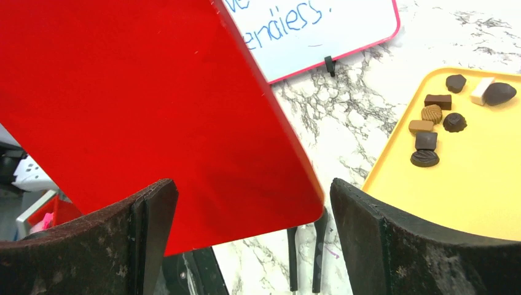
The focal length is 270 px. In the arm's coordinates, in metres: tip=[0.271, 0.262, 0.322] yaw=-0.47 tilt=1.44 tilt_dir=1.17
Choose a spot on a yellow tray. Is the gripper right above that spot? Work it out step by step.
Yellow tray: pixel (462, 193)
Where the gripper would land: (269, 195)
Gap right in the picture ≈ 0.146 m
Gap up in the picture ≈ 0.072 m
Picture right, in the arm's axes = (cos(yaw), sin(yaw)) = (cos(-0.47), sin(-0.47)) = (0.892, -0.453)
Picture up, in the arm's axes = (-sin(yaw), cos(yaw)) = (0.453, 0.892)
Move = gap right × picture right + gap up × picture up = 0.146 × (0.892, -0.453) + 0.072 × (0.453, 0.892) = (0.163, -0.002) m
Goal = tip + move = (0.271, 0.262) + (0.163, -0.002) = (0.434, 0.260) m
Distance to move = √(0.163² + (-0.002)²) = 0.163 m
Lined up (within 0.02 m)? 0.163 ≥ 0.02, so no
